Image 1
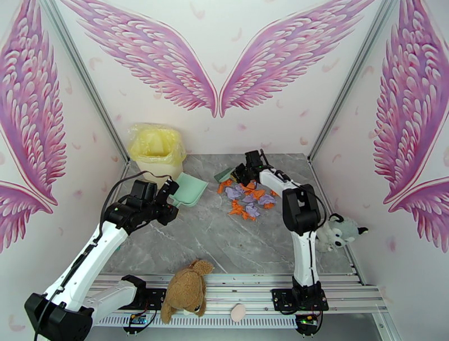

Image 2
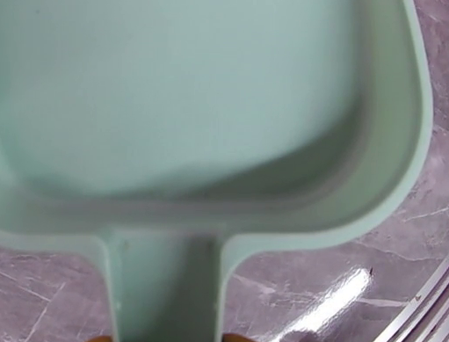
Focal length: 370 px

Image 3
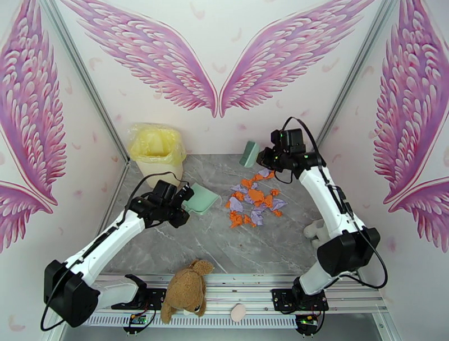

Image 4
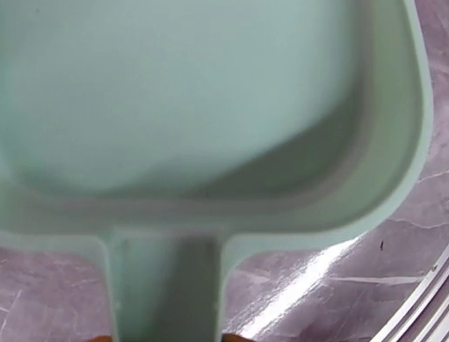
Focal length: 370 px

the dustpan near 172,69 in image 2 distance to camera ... 4.4 inches
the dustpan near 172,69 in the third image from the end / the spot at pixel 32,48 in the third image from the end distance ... 1.8 inches
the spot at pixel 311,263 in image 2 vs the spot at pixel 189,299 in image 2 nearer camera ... the spot at pixel 189,299 in image 2
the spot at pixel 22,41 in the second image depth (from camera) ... 3.9 inches
